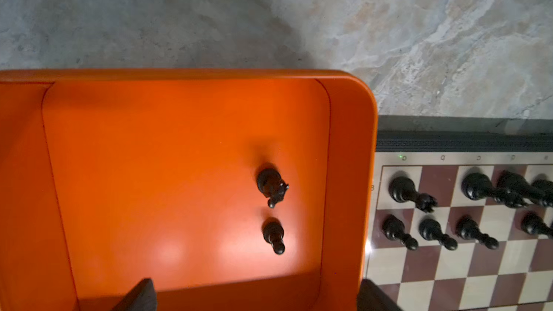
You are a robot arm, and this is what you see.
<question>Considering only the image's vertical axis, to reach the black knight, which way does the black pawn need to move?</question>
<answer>Up</answer>
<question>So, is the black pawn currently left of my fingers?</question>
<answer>No</answer>
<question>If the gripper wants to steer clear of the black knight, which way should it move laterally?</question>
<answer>Left</answer>
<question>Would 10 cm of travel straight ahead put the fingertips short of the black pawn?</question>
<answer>No</answer>
